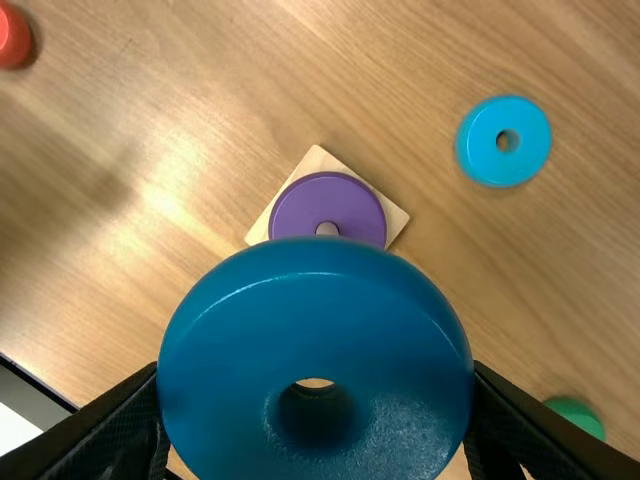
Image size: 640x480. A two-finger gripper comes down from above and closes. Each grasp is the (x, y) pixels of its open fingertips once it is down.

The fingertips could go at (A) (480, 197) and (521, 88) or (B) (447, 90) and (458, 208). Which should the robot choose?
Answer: A

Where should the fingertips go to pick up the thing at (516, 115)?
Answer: [[490, 82], [502, 200]]

